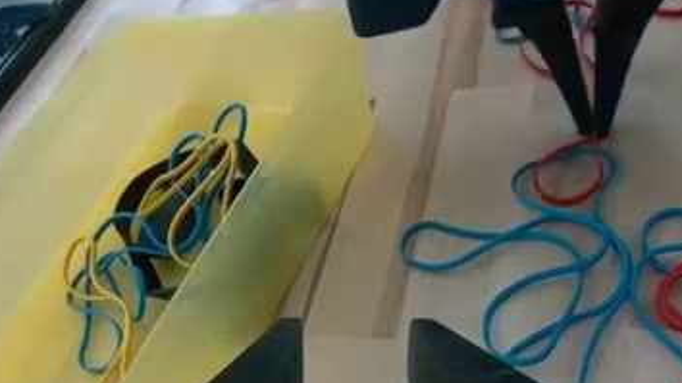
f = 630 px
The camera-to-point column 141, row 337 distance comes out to twelve inches.
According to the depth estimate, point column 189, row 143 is fifteen inches from the camera.
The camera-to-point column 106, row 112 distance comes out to sixteen inches.
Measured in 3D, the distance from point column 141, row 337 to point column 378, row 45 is nine inches.
